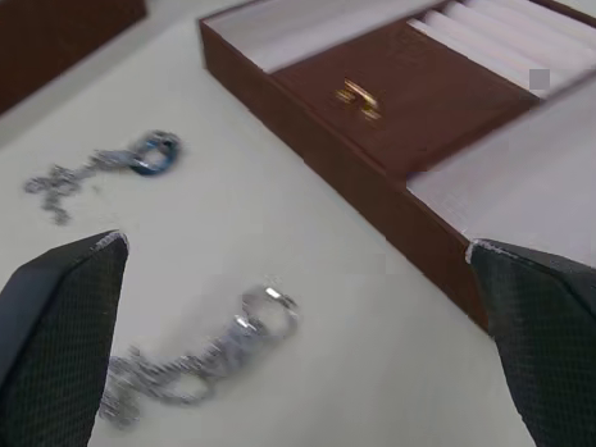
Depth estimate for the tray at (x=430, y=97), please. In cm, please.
20.1cm
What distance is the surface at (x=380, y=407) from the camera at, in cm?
14.9cm
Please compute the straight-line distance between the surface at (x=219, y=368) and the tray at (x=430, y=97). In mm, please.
130mm
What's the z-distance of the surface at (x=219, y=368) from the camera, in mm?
157mm
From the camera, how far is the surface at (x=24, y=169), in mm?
217mm
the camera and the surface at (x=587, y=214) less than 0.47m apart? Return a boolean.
true
